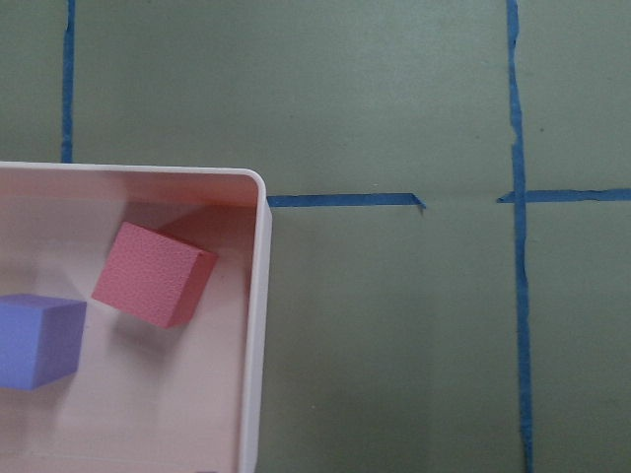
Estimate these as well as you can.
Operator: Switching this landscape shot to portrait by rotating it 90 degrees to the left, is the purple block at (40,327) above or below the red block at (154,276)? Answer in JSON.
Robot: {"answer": "below"}
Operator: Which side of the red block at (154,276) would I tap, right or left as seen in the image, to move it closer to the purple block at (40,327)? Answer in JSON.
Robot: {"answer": "right"}
